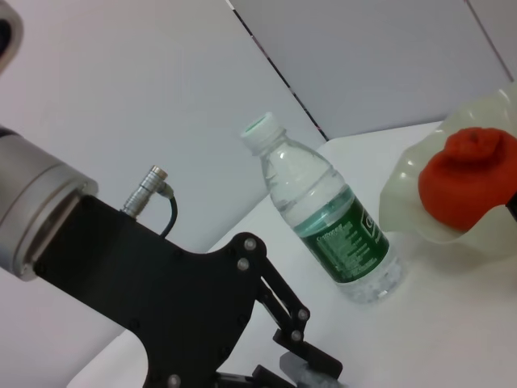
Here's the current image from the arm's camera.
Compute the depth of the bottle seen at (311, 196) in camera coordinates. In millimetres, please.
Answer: Roughly 382 mm from the viewpoint.
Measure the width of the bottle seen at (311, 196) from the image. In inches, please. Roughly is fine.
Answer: Roughly 2 in.
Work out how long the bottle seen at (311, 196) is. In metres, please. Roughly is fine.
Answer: About 0.18 m.
